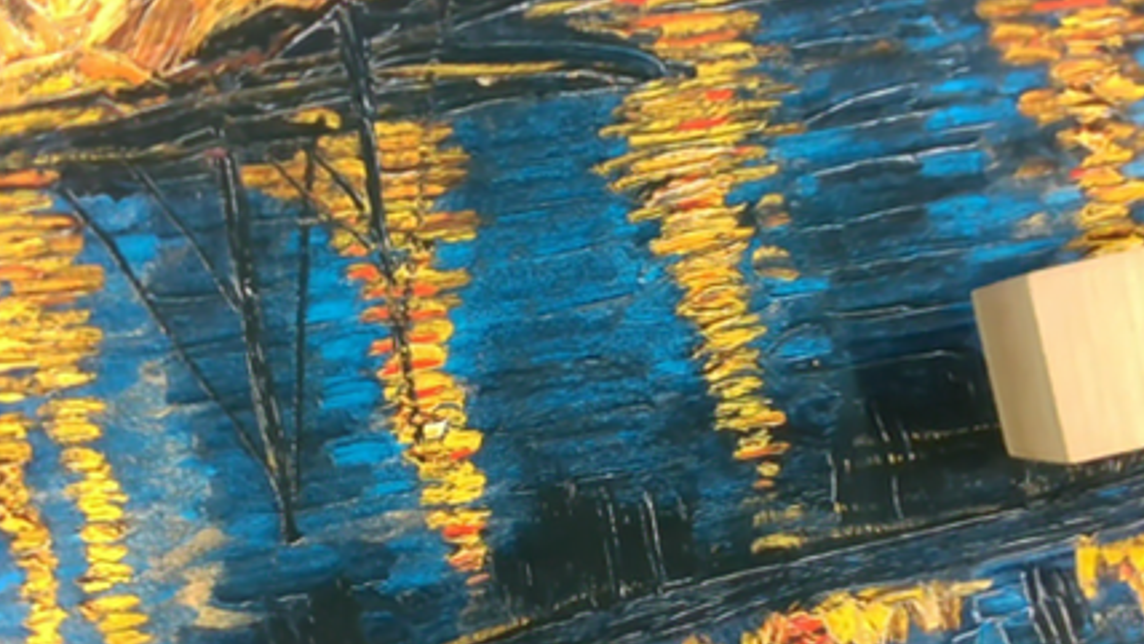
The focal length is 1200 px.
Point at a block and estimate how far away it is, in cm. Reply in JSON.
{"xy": [1110, 327], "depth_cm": 37.4}
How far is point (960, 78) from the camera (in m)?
0.432
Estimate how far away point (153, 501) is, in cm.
44.5
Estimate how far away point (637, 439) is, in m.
0.438
